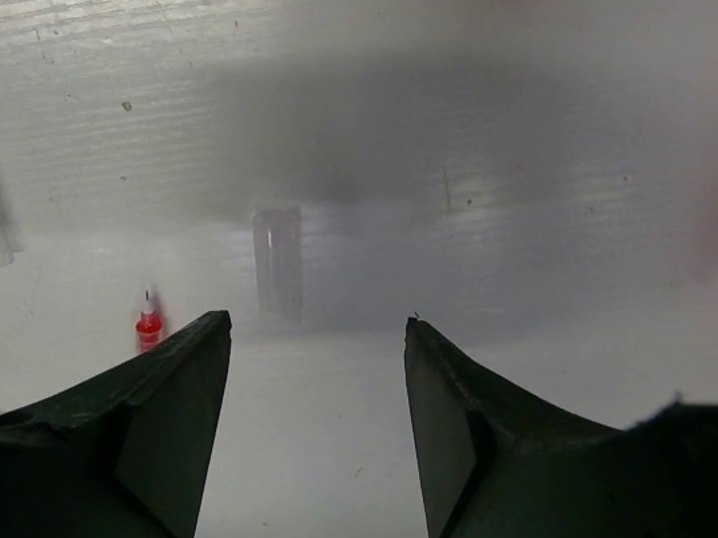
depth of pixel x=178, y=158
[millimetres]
158 millimetres
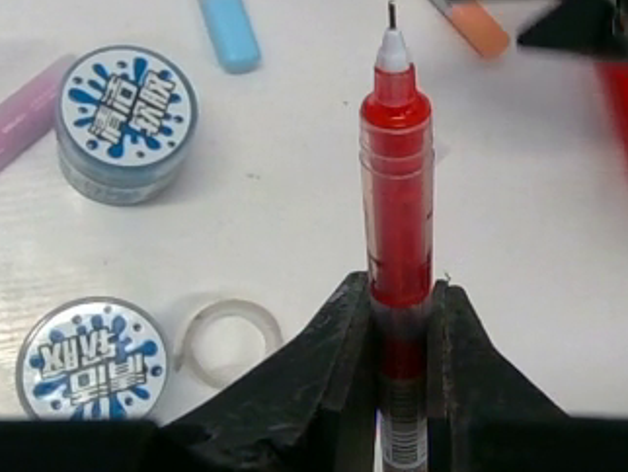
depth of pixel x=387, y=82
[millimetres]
97 millimetres
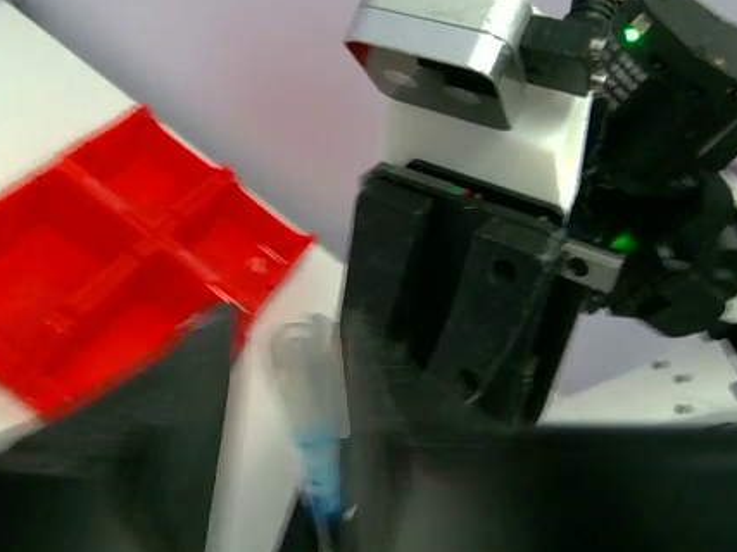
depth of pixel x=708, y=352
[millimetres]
505 millimetres
